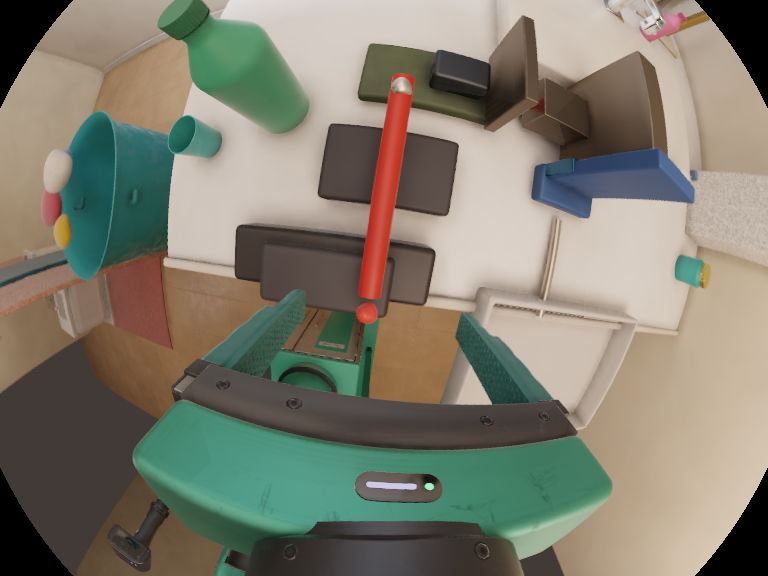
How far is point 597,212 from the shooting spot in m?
0.399

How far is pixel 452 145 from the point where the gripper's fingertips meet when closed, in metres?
0.283

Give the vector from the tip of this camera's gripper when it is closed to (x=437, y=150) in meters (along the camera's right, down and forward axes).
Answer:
(0.079, -0.224, 0.124)

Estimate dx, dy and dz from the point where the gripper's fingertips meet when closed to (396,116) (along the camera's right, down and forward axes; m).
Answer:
(0.016, -0.230, 0.054)

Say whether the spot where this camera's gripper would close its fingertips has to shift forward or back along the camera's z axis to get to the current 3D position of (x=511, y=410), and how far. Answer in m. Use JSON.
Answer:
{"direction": "back", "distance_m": 0.134}

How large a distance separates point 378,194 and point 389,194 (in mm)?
13

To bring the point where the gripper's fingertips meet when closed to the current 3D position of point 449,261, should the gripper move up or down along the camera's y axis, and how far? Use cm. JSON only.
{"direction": "up", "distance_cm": 6.8}

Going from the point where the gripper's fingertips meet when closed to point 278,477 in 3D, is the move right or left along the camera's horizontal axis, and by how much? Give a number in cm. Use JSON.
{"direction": "left", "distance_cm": 2.1}

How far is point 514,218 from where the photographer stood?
0.407m

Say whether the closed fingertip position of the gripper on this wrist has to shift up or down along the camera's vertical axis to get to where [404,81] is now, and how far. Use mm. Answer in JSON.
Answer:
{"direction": "up", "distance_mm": 276}

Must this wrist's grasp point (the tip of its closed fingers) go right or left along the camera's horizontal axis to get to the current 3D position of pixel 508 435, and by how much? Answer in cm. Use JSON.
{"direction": "right", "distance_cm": 3.8}

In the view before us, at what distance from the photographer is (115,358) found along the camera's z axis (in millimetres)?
1616

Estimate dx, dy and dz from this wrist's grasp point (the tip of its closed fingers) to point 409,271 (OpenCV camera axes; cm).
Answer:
(3.8, -4.6, 16.4)

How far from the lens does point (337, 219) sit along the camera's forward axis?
407 millimetres

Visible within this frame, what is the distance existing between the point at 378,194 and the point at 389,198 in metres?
0.014

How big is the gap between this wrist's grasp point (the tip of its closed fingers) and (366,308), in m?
0.114

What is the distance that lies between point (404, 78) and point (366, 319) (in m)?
0.313

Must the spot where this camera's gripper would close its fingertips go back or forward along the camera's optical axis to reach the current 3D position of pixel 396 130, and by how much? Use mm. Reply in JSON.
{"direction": "forward", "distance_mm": 60}

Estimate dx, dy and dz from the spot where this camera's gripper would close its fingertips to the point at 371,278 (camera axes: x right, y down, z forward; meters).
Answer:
(-0.014, -0.034, 0.110)

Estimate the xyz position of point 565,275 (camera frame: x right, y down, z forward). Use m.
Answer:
(0.377, -0.026, 0.437)
